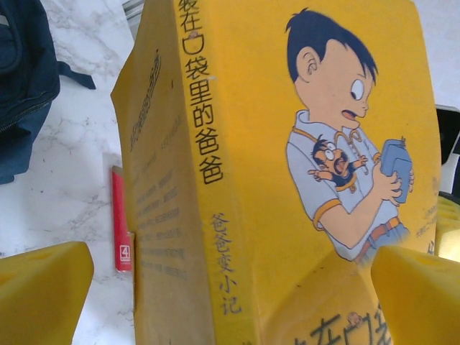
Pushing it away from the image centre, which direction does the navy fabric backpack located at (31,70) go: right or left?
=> left
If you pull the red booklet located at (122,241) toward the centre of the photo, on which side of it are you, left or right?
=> right
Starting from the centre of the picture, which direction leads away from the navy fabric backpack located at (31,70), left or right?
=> right
